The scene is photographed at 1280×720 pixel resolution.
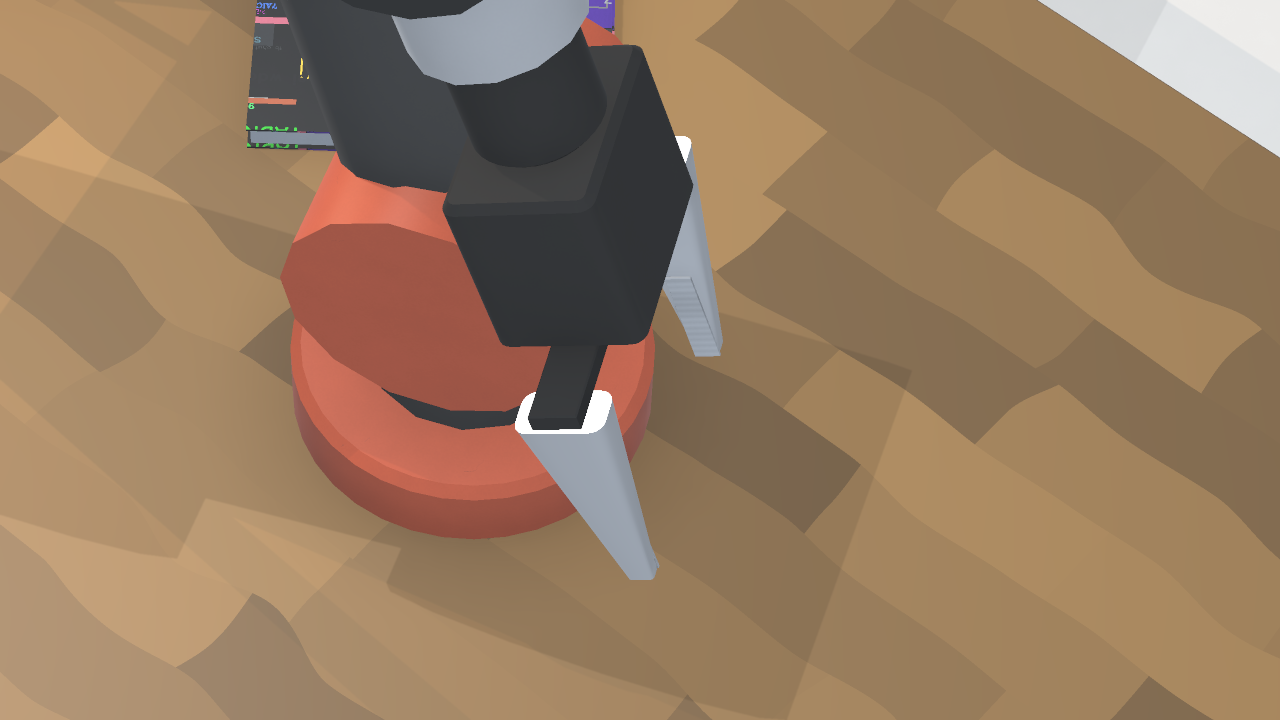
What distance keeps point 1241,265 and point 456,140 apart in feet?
1.261

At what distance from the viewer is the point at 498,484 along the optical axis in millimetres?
1542

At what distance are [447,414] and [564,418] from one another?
0.377 meters

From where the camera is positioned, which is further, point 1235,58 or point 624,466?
point 1235,58

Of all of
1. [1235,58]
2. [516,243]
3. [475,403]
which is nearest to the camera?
[516,243]

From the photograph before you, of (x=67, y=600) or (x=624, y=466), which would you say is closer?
(x=624, y=466)

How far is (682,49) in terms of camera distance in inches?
67.26

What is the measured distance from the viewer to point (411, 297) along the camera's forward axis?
4.800ft

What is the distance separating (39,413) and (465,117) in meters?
0.484

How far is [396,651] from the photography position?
1.540m

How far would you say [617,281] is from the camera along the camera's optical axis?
1167 millimetres

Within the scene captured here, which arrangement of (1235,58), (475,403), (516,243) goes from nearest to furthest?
(516,243), (475,403), (1235,58)

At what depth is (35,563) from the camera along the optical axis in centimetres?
155.5

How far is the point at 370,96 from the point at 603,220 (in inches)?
10.63

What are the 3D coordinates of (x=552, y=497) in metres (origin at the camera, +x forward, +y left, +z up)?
(1.554, 0.033, -0.052)

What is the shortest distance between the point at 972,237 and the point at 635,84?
0.500 m

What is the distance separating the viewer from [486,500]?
1.543m

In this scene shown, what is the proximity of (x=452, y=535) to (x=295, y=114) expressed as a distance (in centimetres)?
20.6

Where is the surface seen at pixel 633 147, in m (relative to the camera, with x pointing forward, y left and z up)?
(1.176, 0.002, 0.060)

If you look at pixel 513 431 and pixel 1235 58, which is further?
pixel 1235 58

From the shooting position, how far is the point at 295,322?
1.584m

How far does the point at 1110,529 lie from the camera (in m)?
1.582

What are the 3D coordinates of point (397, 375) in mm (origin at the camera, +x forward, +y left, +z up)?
(1506, 88, -6)
